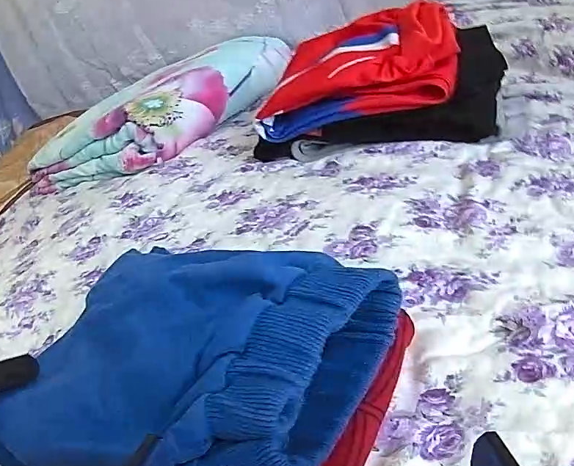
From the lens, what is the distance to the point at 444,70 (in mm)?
426

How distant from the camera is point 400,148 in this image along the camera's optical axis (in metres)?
0.457

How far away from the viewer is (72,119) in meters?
1.086

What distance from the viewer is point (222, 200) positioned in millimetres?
484

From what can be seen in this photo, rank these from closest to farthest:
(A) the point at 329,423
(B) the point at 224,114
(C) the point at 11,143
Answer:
(A) the point at 329,423 → (B) the point at 224,114 → (C) the point at 11,143

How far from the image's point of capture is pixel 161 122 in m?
0.645

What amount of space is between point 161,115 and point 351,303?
0.554 meters

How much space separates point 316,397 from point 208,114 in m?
0.622

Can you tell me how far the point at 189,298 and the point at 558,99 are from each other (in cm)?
54.8

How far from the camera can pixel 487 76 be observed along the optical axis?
434mm

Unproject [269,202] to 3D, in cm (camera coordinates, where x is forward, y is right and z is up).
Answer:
(43.8, -1.7, 3.0)

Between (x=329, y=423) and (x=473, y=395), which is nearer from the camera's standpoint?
(x=329, y=423)

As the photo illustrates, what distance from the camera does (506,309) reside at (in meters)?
0.217

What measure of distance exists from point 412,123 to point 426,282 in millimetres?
245

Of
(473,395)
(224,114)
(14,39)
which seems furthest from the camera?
(14,39)

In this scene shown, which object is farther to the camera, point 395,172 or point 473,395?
point 395,172

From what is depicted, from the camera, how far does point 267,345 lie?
16.9 centimetres

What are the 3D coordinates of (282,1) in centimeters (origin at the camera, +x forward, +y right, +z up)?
(86.3, -1.7, 49.1)

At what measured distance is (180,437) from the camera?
149 millimetres

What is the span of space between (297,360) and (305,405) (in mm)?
19

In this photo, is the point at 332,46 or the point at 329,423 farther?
the point at 332,46

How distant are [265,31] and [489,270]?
2.706 ft

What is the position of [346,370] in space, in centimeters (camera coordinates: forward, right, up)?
(17.5, 2.4, -5.5)
